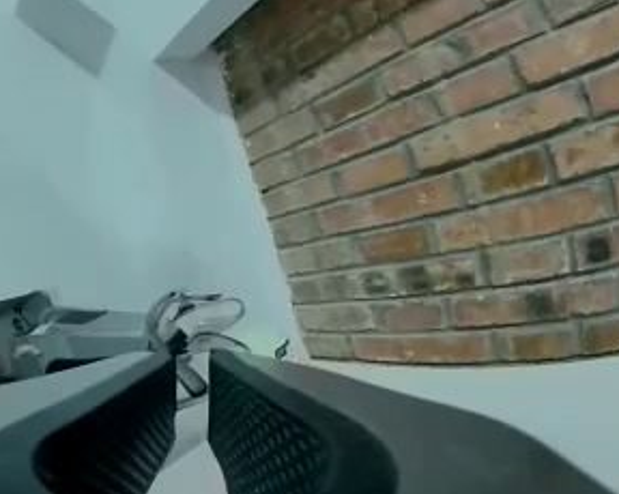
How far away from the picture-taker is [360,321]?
60.0 centimetres

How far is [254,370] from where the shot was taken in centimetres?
9.5

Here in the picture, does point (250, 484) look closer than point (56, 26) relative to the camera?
Yes

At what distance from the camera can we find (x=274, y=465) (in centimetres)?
8.1

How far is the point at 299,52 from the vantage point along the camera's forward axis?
1.694 ft

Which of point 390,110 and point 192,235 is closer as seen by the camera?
point 390,110

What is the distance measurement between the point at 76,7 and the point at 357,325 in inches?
32.37

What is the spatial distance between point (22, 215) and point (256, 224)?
0.429m

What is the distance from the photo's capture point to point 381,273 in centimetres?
55.6

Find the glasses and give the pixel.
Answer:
(198, 316)

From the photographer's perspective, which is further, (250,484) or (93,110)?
(93,110)

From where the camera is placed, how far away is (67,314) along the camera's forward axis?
0.158m

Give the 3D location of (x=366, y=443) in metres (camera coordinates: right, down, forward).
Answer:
(0.013, 0.040, 0.066)

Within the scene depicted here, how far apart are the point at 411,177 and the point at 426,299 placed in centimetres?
18.7

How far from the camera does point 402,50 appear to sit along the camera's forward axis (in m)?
0.438

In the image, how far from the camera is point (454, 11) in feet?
1.267

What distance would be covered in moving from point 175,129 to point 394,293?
0.479m

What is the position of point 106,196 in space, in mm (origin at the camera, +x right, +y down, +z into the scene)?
(-335, -79, 464)
